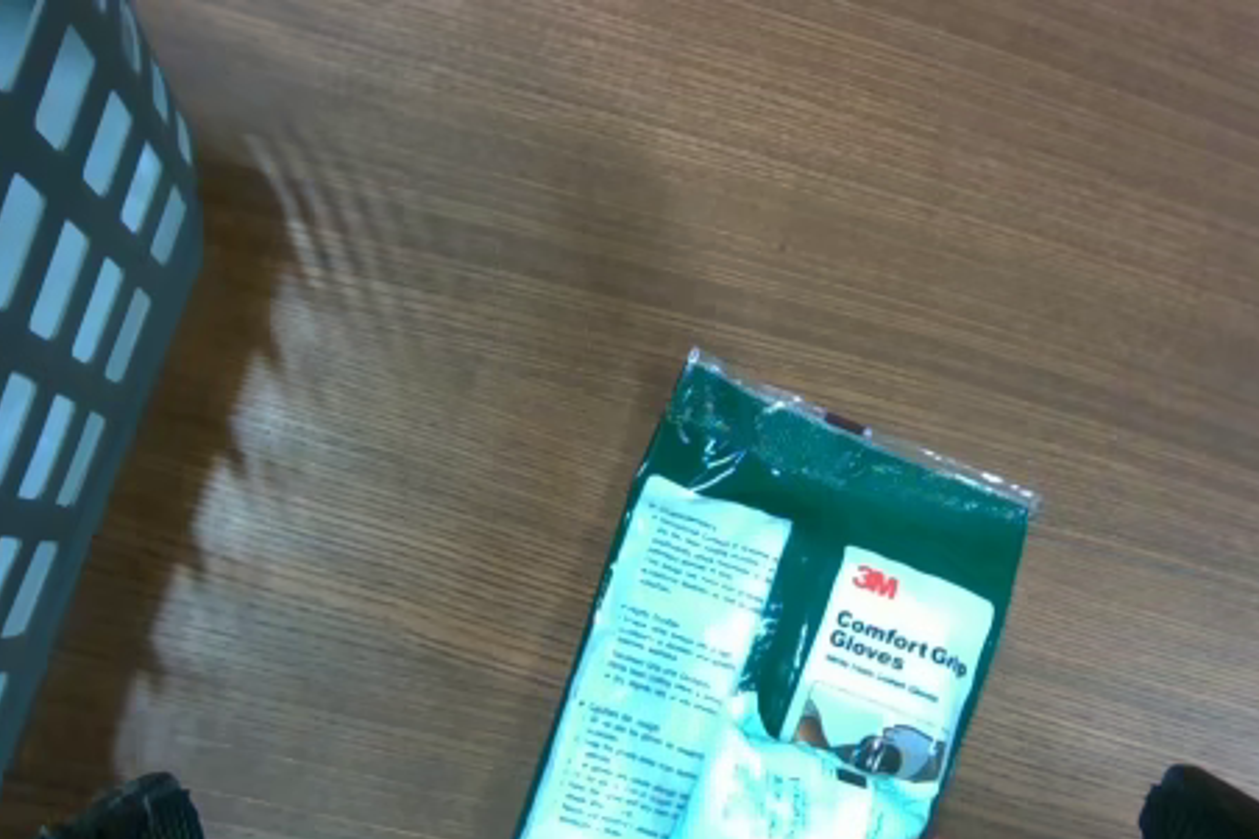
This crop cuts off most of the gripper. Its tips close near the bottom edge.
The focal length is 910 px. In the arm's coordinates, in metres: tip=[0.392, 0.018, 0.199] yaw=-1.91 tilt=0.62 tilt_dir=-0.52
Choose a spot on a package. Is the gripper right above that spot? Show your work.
Package: at (803, 589)
Spot straight below the gripper: (593, 699)
Gap right in the picture: about 0.069 m
Gap up in the picture: about 0.036 m
Picture right, in the arm's axes = (cos(yaw), sin(yaw)) = (cos(-1.91), sin(-1.91)) = (-0.333, -0.943)
Picture up, in the arm's axes = (-sin(yaw), cos(yaw)) = (0.943, -0.333)
Move = gap right * picture right + gap up * picture up = 0.069 * (-0.333, -0.943) + 0.036 * (0.943, -0.333) = (0.011, -0.077) m
New position = tip + move = (0.392, 0.018) + (0.011, -0.077) = (0.403, -0.059) m
Length of the move = sqrt(0.011^2 + (-0.077)^2) = 0.078 m
Lined up (within 0.02 m)? 0.078 >= 0.02, so no
